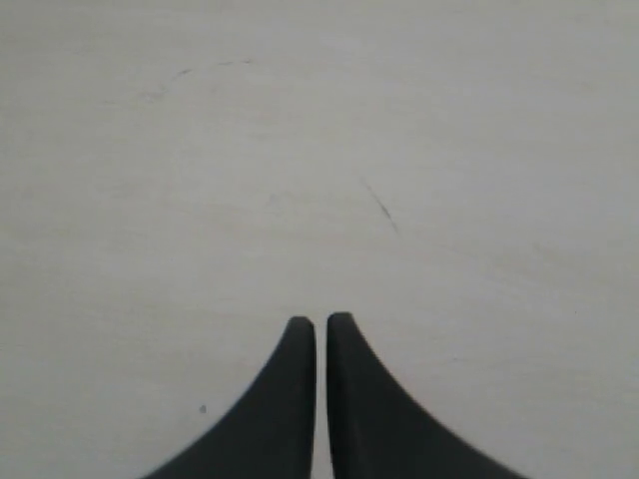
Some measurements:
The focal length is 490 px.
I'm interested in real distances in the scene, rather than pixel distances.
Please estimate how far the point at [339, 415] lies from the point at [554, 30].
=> Around 35 cm
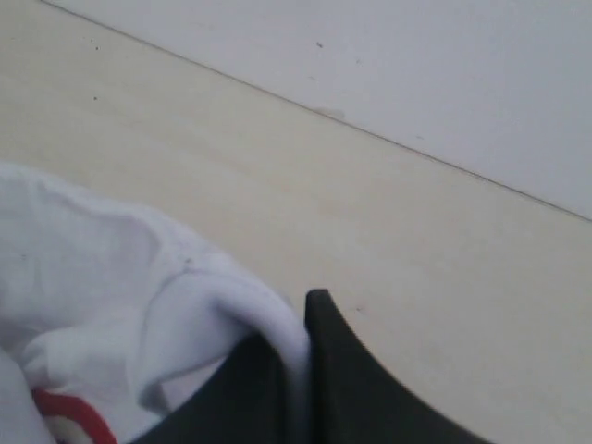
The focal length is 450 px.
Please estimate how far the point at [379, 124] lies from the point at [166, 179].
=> Around 13 cm
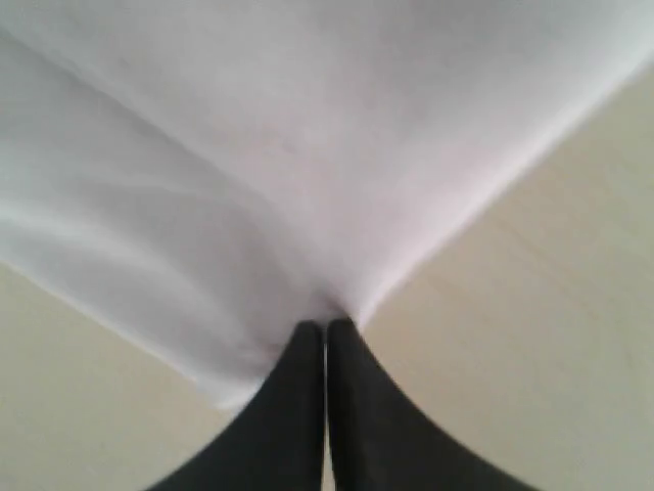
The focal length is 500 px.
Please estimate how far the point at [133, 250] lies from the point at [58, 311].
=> Around 4 cm
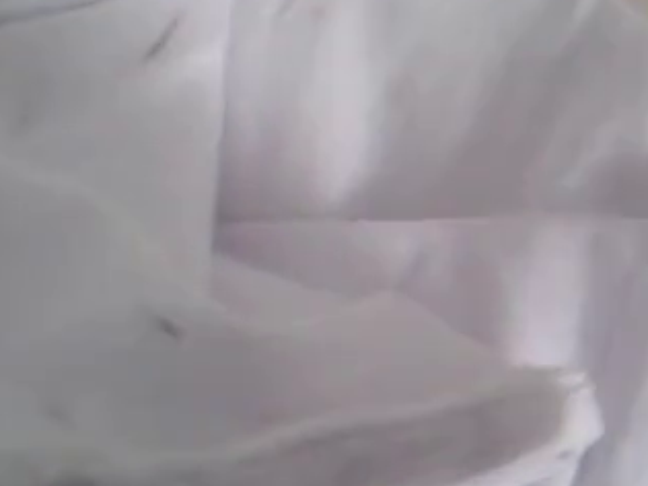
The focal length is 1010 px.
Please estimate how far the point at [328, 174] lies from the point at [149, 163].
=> Around 3 cm
